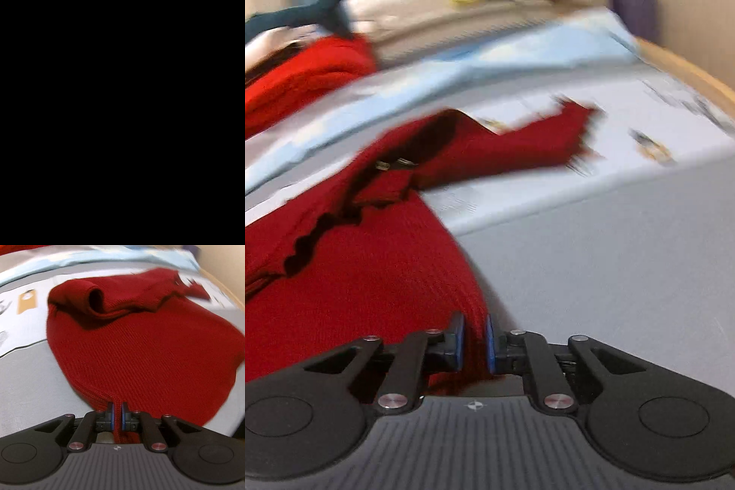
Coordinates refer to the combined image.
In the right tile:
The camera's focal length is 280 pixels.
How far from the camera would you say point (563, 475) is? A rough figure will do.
4 cm
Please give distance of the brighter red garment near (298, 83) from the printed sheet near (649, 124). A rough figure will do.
86 cm
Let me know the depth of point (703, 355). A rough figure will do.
18 cm
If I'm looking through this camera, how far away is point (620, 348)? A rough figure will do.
21 cm
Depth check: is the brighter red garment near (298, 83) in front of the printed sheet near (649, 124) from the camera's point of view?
No
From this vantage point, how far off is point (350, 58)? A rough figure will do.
61 cm
